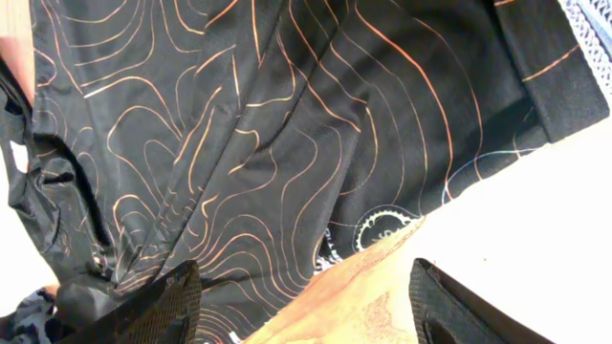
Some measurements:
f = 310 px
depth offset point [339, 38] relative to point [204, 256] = -11.5 centimeters.
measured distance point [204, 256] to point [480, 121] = 21.6 centimeters.
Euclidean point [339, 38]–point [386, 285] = 12.8 centimeters.
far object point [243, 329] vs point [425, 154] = Point [243, 329].
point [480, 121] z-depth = 11.8 centimeters.
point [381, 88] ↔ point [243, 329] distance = 22.7 centimeters.
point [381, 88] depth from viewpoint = 13.3 centimeters.
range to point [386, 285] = 16.9 centimeters.
